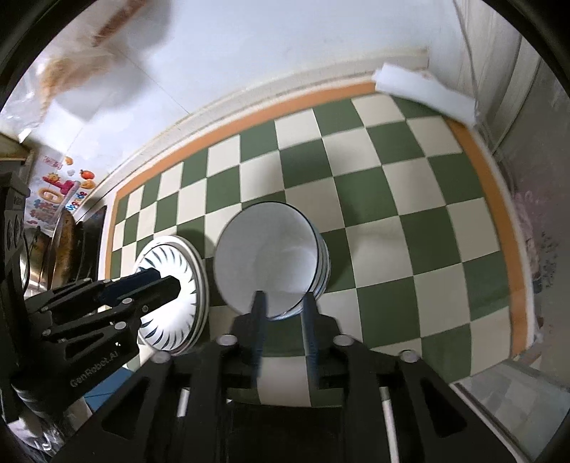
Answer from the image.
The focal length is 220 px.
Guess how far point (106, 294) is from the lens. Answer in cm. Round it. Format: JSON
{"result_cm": 12}
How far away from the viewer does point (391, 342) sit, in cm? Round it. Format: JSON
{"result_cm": 23}
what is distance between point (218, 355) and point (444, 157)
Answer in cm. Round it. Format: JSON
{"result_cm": 36}
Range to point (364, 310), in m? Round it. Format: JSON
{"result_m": 0.25}
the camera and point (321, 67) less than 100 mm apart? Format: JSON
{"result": false}
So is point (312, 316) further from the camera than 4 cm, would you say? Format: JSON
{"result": true}
